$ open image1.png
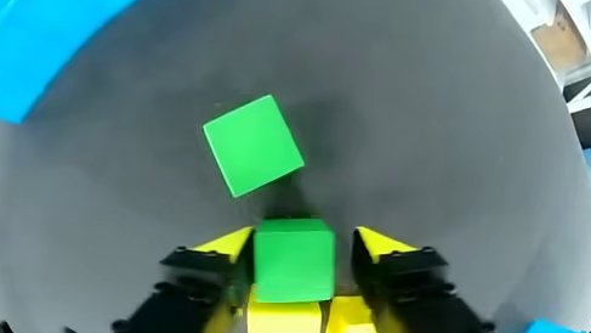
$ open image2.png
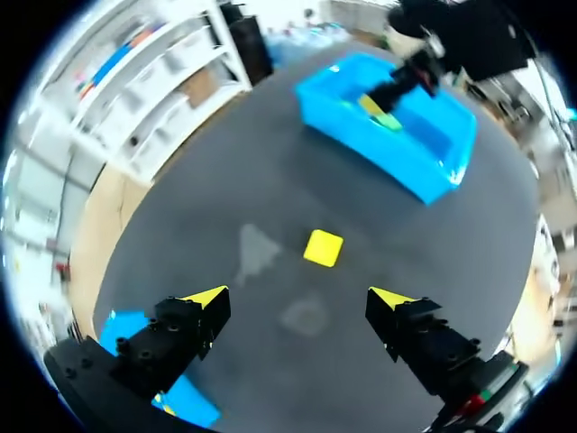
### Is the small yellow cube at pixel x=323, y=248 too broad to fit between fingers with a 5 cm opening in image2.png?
Nope

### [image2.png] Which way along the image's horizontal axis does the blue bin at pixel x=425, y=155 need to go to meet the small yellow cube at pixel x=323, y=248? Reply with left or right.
Left

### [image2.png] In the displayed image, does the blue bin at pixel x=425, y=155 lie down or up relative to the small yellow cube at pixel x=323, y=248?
Up

